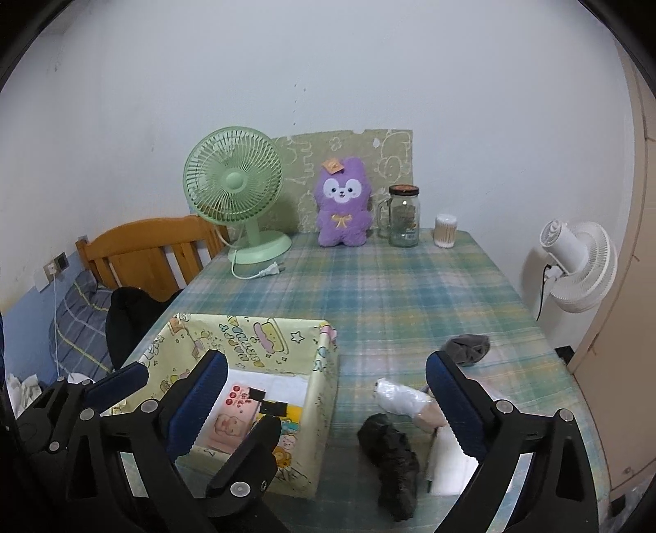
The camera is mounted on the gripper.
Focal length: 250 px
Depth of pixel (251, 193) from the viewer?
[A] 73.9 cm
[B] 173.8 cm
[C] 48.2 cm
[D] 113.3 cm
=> C
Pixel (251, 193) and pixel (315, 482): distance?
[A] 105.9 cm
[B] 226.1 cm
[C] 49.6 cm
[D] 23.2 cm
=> C
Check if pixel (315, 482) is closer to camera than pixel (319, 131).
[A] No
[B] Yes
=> B
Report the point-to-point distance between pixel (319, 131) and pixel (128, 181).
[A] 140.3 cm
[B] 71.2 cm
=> B
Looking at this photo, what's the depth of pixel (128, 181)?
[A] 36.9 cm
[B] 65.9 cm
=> B
